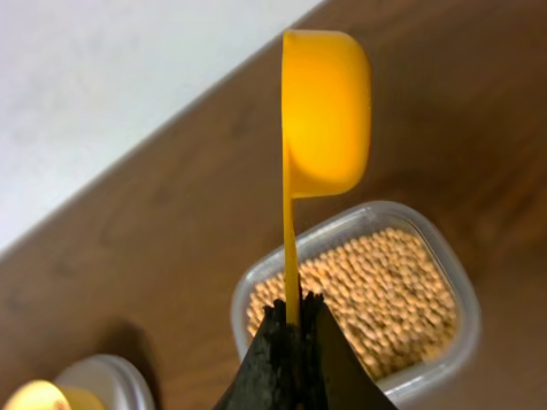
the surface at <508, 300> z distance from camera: 26 cm
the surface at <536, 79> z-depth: 30 cm
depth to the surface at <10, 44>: 38 cm
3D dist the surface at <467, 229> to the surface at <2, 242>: 67 cm
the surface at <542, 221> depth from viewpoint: 26 cm
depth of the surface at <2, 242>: 61 cm
